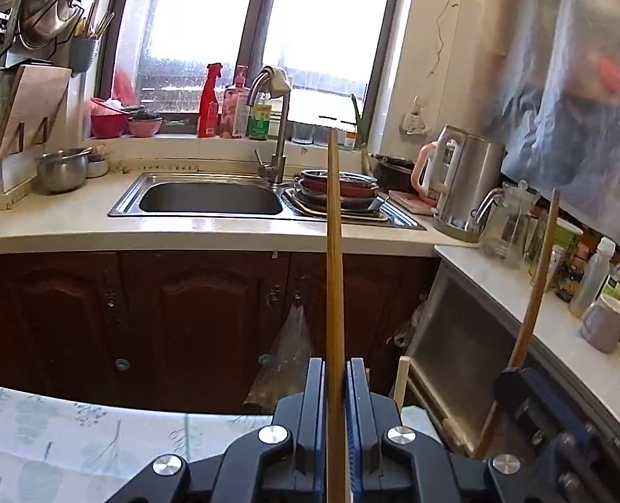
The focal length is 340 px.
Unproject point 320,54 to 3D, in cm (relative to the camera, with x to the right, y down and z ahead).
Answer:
(3.1, -78.1, 117.9)

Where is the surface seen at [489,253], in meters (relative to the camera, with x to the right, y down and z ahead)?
(0.461, -0.001, 0.790)

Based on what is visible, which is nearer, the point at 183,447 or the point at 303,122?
the point at 183,447

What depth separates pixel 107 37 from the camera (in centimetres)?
91.3

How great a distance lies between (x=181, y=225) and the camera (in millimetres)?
646

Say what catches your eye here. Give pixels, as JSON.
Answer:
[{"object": "pale bamboo chopstick", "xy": [334, 263]}, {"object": "leaf-print cloth", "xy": [55, 462]}]

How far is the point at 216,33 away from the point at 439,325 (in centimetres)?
127.5

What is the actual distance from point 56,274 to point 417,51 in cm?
134.5

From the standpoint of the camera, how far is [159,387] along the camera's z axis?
2.476 ft

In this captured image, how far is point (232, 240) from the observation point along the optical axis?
654 millimetres

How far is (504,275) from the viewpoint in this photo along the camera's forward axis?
69.5cm

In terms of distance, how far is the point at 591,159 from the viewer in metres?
0.638

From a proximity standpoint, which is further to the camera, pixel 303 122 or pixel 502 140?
pixel 303 122

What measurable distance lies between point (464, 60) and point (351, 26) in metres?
0.467

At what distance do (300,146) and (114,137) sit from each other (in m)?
0.659

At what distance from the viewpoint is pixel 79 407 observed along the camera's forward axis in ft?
1.082

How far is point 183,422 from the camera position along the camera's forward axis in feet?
1.169

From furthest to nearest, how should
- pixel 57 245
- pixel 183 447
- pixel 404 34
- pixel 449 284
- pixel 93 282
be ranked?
pixel 404 34
pixel 449 284
pixel 93 282
pixel 57 245
pixel 183 447
